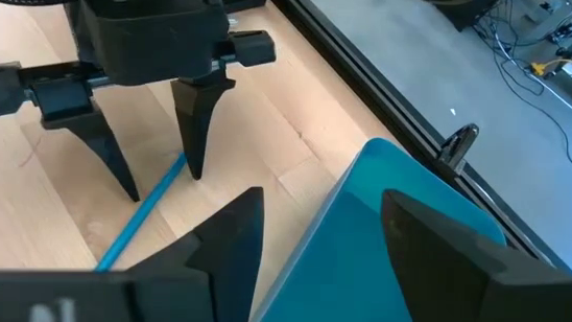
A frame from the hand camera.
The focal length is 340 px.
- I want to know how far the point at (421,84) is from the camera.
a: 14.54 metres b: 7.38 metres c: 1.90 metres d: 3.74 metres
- c
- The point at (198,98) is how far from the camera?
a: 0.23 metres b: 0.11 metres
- a
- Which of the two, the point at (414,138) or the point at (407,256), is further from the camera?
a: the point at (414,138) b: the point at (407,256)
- a
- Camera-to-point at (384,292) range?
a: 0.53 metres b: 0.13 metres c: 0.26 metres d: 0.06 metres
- c
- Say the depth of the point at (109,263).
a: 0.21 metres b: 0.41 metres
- a
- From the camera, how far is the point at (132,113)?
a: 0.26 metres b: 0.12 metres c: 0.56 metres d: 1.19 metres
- a
